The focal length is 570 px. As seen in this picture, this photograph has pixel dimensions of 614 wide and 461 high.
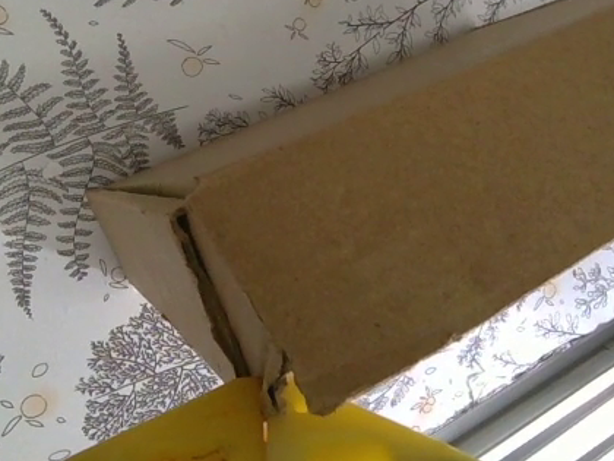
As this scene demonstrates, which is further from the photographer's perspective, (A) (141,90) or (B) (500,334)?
(B) (500,334)

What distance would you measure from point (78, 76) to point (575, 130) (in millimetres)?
169

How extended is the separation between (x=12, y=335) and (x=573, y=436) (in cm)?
30.8

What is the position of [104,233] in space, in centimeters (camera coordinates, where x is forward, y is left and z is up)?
(21.3, 7.8, -0.1)

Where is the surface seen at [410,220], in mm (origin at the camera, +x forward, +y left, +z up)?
(94, -16, 2)

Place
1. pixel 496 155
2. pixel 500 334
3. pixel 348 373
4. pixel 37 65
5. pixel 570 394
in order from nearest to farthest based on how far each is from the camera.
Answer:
pixel 348 373 < pixel 496 155 < pixel 37 65 < pixel 500 334 < pixel 570 394

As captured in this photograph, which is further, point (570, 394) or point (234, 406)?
point (570, 394)

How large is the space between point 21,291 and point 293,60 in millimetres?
144

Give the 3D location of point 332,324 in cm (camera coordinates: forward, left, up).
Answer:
(8.4, -0.4, -1.3)

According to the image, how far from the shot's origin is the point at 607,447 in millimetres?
361

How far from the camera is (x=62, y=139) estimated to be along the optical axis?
0.203 metres

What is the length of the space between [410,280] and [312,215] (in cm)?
1.8

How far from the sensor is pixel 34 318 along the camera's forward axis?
20.6 cm

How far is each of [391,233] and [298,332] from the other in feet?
0.073

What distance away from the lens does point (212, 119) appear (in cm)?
22.9

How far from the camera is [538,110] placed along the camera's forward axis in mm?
110

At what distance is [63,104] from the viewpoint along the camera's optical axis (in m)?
0.202

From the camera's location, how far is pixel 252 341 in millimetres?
90

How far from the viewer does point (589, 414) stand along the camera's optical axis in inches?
13.83

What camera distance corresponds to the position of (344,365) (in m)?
0.082

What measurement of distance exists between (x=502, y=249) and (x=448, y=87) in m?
0.032

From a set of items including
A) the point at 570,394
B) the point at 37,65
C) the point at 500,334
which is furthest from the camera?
the point at 570,394

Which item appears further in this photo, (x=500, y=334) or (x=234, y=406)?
(x=500, y=334)
